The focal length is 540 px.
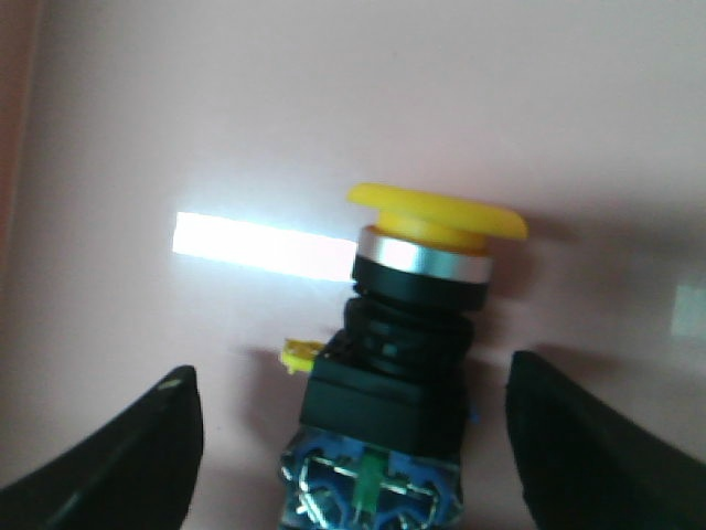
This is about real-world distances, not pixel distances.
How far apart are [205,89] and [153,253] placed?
0.046 metres

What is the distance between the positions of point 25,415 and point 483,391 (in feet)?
0.408

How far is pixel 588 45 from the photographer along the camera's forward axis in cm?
13.2

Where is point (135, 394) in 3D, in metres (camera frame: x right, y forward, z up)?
(-0.058, 0.147, -0.038)

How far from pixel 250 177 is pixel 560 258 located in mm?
81

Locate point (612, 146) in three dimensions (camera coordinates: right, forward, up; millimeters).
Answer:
(63, 131, 25)

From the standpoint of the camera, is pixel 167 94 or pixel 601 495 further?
pixel 167 94

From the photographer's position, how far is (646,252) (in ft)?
0.423

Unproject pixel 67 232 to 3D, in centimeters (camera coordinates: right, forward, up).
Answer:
(-7.8, 15.1, 0.5)

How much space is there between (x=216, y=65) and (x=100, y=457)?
0.341 feet

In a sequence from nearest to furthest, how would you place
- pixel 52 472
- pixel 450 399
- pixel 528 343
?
1. pixel 52 472
2. pixel 450 399
3. pixel 528 343

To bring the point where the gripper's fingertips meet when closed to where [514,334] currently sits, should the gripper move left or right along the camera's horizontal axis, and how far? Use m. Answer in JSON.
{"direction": "right", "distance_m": 0.037}

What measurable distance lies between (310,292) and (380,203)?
4.1cm

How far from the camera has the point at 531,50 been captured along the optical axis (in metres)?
0.134

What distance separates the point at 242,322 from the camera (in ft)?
0.470

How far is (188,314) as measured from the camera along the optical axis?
146 millimetres

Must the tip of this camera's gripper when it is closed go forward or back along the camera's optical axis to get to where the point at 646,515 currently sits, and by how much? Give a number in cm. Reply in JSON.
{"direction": "back", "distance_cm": 5.1}

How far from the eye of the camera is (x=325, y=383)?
109mm

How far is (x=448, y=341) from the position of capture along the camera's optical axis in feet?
0.349

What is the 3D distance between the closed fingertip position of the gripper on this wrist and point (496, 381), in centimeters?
3.7

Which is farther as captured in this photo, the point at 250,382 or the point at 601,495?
the point at 250,382

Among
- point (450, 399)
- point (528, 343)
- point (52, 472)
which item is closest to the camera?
point (52, 472)

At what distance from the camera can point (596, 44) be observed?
0.433 ft

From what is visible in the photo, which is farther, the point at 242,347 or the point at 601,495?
the point at 242,347

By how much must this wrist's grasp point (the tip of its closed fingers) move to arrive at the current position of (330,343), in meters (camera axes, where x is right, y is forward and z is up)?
(-0.007, 0.001, 0.012)

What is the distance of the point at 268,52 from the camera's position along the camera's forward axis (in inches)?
5.66

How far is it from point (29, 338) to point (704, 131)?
18.1 centimetres
